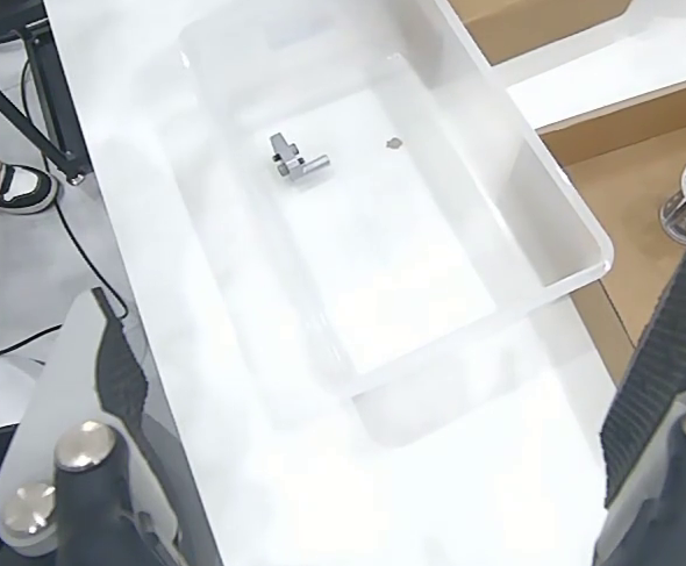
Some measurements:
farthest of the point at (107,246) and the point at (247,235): the point at (107,246)
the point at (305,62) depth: 496 mm
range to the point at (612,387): 395 mm
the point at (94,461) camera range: 85 mm
